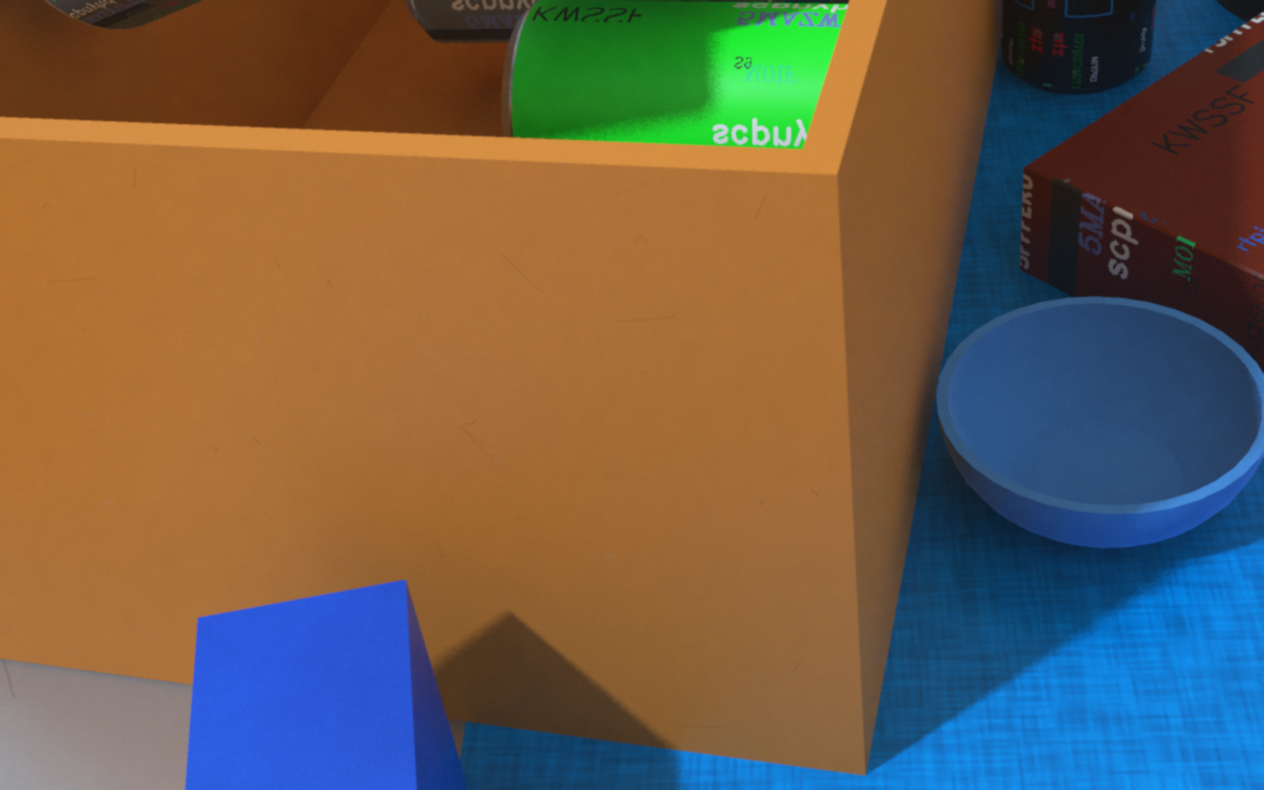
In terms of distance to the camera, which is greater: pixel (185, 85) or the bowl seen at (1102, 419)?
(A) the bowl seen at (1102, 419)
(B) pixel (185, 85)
(B) pixel (185, 85)

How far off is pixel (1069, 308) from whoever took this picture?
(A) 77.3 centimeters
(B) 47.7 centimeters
(B) 47.7 centimeters

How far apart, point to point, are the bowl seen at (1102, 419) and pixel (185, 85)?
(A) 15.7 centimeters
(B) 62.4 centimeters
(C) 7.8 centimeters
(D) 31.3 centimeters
(D) 31.3 centimeters

